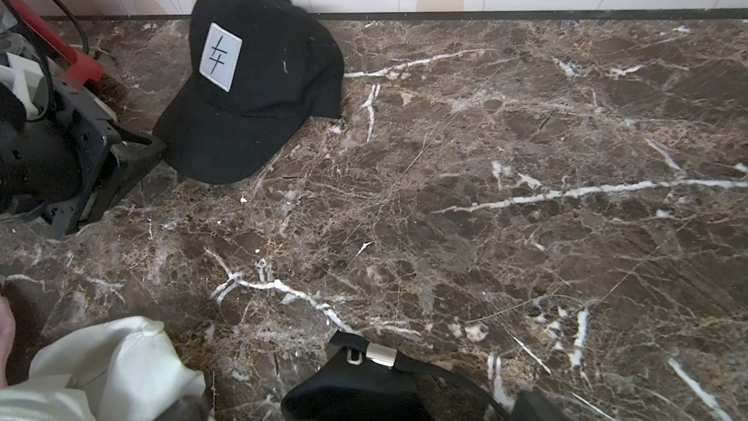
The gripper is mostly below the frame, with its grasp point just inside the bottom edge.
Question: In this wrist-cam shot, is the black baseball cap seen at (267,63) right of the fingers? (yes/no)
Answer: no

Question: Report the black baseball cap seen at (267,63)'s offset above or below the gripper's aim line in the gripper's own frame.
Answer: 74 millimeters up

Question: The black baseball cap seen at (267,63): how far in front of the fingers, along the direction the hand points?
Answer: 293 millimeters

